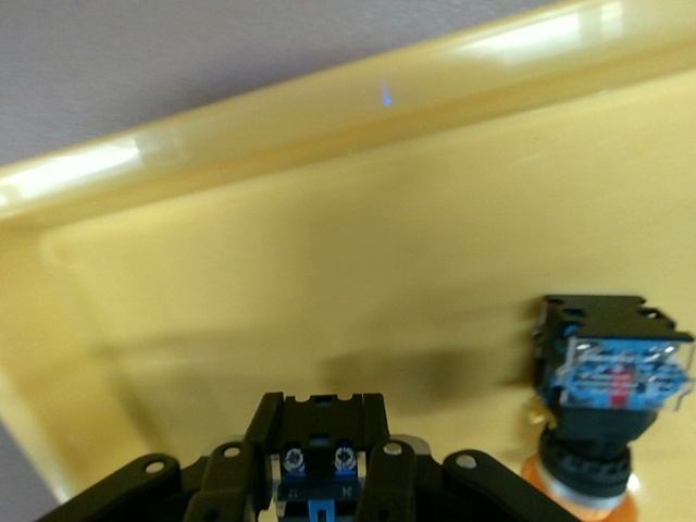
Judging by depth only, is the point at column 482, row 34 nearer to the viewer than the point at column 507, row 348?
yes

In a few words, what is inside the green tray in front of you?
The tray is yellow, not green; it holds switch-like electrical parts.

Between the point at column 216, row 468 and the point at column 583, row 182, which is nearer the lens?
point at column 216, row 468

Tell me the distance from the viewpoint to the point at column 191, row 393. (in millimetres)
184

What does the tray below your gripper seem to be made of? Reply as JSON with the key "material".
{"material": "plastic"}

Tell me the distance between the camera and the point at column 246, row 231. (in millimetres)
151

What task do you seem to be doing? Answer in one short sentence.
I seem to be picking up or placing a switch-like electrical part in a yellow tray.

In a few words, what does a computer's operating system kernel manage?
Hardware resources, memory and processes

